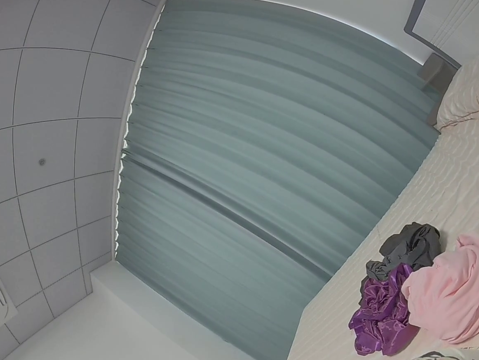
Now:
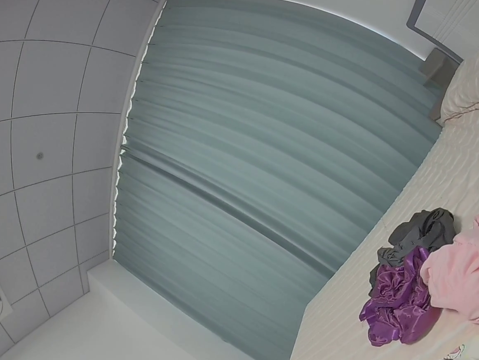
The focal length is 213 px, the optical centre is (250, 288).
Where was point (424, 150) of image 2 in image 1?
[421, 156]
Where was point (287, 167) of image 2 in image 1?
[285, 173]
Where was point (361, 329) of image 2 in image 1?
[350, 337]
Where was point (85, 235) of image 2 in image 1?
[88, 237]
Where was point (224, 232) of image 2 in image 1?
[224, 236]
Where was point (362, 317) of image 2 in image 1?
[351, 326]
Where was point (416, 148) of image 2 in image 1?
[413, 153]
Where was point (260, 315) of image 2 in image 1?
[260, 316]
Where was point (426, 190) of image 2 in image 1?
[419, 201]
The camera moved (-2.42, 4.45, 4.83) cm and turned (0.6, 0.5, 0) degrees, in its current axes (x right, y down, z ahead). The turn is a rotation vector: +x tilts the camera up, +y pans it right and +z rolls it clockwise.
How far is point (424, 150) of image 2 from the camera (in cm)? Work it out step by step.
In image 1: (421, 156)
Lens distortion: too large to triangulate
Estimated depth ≈ 100.6 cm
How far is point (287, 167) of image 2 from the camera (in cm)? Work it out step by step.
In image 1: (285, 173)
Lens distortion: too large to triangulate
Estimated depth ≈ 143.3 cm
